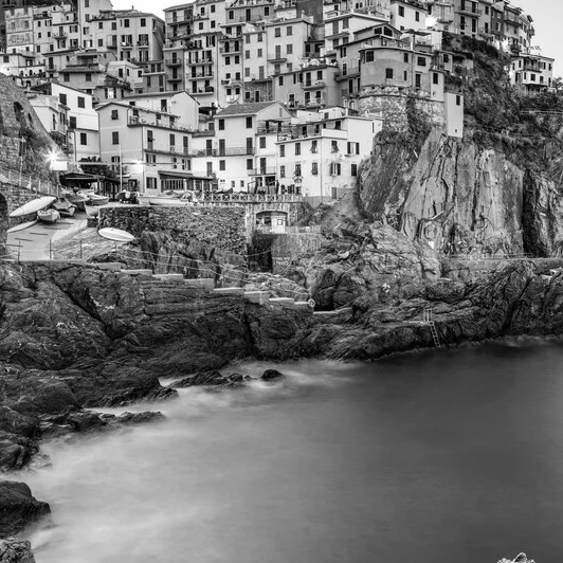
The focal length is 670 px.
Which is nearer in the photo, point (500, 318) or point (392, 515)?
point (392, 515)

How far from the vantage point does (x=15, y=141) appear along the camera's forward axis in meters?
38.3

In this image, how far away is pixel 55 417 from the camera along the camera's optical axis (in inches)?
844

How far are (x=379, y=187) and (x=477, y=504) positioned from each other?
122 feet

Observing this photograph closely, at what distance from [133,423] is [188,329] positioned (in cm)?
756

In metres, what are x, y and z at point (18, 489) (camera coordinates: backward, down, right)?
(-15.28, 4.48, -5.57)

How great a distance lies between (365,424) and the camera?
2407 centimetres

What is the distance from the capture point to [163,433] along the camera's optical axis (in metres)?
21.8

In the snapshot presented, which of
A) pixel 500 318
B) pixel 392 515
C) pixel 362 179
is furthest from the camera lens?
pixel 362 179

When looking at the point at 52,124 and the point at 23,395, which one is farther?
the point at 52,124

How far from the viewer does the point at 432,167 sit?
56078mm

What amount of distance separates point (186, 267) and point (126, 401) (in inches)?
432

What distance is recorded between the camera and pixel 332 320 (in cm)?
3440

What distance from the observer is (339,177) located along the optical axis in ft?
170

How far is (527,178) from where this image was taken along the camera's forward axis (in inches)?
2627

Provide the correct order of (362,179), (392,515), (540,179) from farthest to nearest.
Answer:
1. (540,179)
2. (362,179)
3. (392,515)

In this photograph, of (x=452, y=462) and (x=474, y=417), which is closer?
(x=452, y=462)

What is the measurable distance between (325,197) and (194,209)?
11986mm

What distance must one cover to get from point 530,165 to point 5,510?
6327 cm

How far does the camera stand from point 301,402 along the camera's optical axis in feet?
85.4

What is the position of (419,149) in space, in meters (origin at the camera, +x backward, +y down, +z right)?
(-54.71, -10.88, 11.42)

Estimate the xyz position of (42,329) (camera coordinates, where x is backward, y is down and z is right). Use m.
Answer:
(-24.62, 1.68, -8.10)

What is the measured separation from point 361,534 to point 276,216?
111 ft
